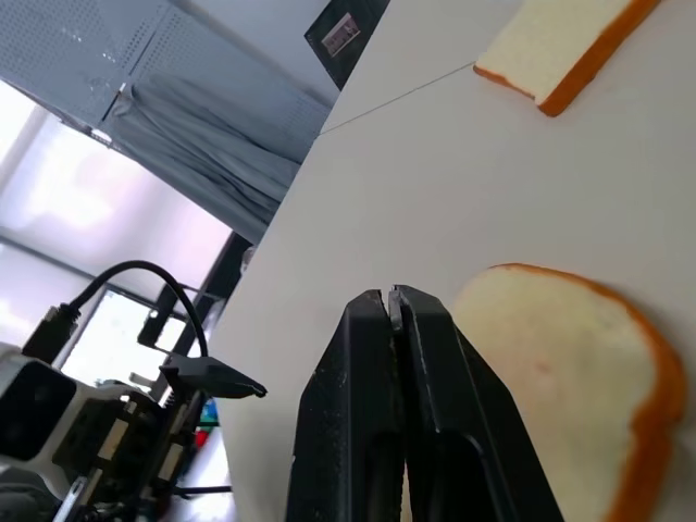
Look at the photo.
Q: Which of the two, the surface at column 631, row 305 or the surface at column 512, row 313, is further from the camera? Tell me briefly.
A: Farther: the surface at column 512, row 313
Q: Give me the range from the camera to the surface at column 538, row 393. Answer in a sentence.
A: It's roughly 144 mm from the lens.
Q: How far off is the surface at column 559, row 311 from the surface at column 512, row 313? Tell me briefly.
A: 20 mm or so.
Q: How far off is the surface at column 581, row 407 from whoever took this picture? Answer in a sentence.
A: I'd estimate 130 mm.
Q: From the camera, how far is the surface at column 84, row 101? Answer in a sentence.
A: Its depth is about 1142 mm.
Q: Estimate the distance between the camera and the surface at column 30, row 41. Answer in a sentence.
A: It's about 1094 mm away.
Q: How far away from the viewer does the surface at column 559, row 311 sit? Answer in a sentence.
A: The surface at column 559, row 311 sits about 151 mm away.
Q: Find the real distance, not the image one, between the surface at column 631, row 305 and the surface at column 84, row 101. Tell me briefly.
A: Estimated: 1345 mm.
